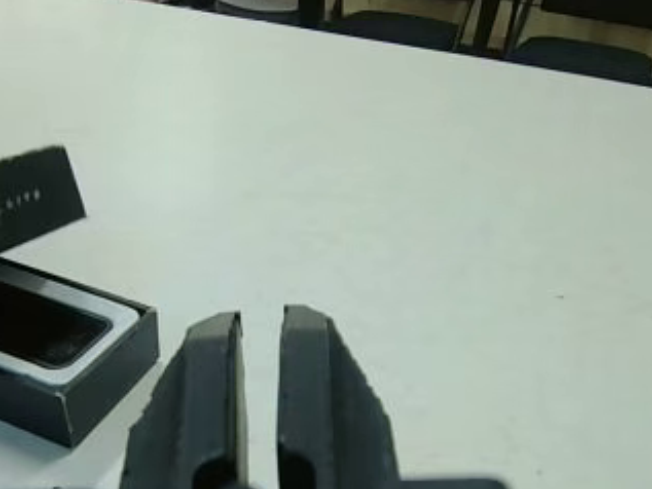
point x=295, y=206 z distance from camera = 12.4 in
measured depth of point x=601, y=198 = 14.3 in
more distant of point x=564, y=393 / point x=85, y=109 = point x=85, y=109
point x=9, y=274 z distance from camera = 7.9 in
